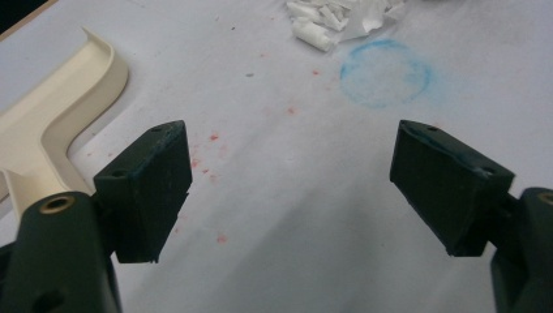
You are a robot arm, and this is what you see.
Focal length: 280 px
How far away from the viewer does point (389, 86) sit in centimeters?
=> 14.5 cm
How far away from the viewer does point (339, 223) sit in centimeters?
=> 11.7 cm
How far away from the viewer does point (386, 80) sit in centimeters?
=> 14.7 cm
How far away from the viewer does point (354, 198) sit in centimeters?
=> 12.1 cm
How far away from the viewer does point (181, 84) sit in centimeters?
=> 19.2 cm
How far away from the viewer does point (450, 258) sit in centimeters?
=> 10.1 cm
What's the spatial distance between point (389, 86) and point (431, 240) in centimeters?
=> 7.8 cm
